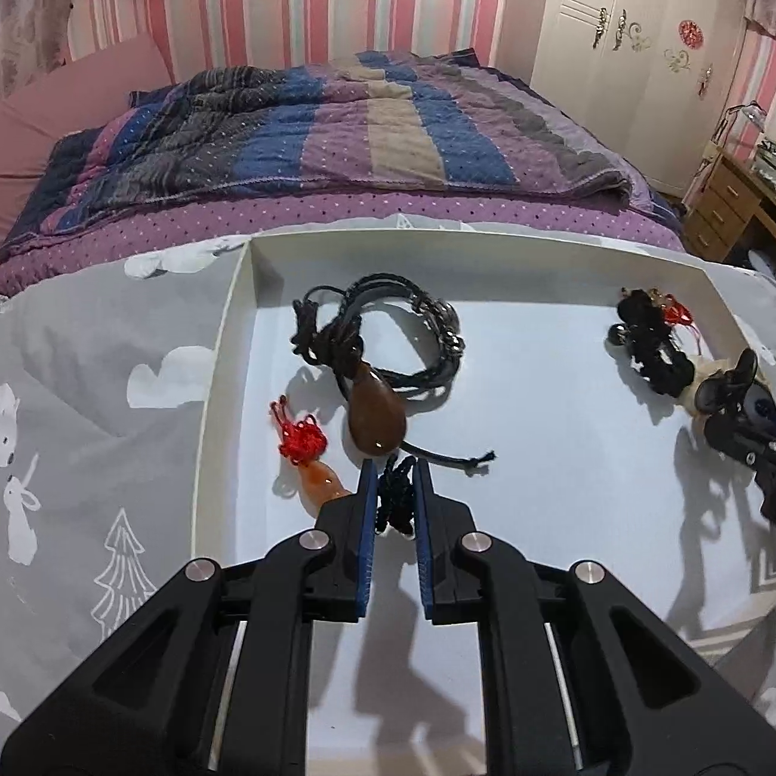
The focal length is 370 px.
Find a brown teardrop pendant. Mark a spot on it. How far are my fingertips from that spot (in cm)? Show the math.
Where the fingertips would meet: pixel (392, 477), depth: about 13.1 cm
Brown teardrop pendant: pixel (375, 410), depth: about 15.1 cm
Ahead = object depth - fingertip depth = 15.1 - 13.1 = 2.0 cm
Right of the fingertips: about -0.7 cm
Down from the fingertips: about -2.2 cm
Total distance = sqrt(ahead^2 + right^2 + down^2) = sqrt(2.0^2 + (-0.7)^2 + (-2.2)^2) = 3.1 cm
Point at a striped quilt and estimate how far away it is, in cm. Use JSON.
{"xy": [372, 119], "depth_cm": 87.8}
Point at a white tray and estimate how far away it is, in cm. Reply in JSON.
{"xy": [601, 470], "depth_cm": 15.7}
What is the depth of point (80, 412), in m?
0.151
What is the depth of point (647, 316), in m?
0.185
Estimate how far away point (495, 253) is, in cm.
19.8
